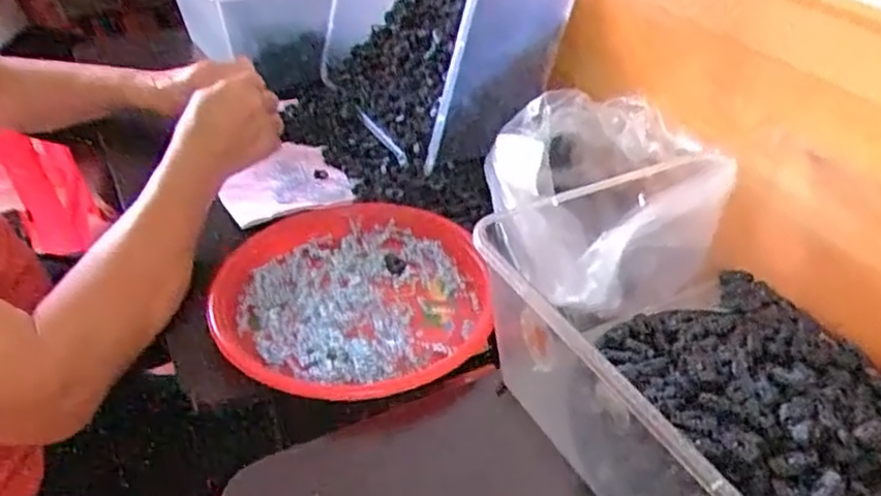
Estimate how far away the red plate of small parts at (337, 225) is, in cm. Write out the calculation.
Edges: (206, 308), (492, 308)
Actual size ≈ 24.6 cm
Size in pixels = 492 − 206 = 286 px
Focal length ≈ 720 px
Depth = focal length × actual size ÷ size in pixels = 720 × 24.6 ÷ 286 = 61.9 cm
